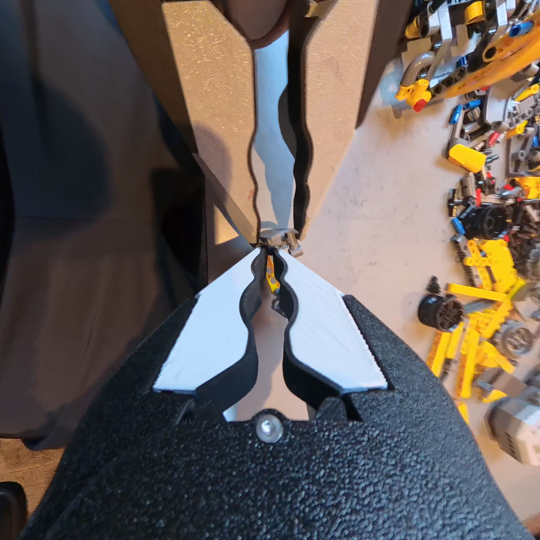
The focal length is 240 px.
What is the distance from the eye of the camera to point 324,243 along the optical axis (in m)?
0.19

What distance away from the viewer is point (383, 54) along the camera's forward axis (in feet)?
0.30

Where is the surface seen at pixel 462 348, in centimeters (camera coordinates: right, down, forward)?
(18.8, 7.6, 23.2)

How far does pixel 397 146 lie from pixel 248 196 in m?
0.15

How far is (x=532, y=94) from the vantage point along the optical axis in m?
0.21

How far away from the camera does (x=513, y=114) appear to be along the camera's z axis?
21.5 centimetres

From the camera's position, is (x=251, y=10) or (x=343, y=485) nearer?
(x=343, y=485)

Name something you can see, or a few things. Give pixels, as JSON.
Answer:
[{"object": "thin yellow beam", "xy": [271, 275]}]

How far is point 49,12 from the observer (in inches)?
7.33

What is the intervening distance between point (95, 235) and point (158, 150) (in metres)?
0.10

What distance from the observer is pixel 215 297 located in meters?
0.10

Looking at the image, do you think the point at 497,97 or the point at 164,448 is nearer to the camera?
the point at 164,448

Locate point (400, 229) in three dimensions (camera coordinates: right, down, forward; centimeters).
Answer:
(11.2, -3.5, 20.6)

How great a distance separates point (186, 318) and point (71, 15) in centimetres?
26.8

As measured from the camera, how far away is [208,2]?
2.83 inches

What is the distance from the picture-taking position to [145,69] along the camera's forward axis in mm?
78

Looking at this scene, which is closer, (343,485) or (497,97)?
(343,485)

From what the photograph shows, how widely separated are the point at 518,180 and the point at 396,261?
0.474ft
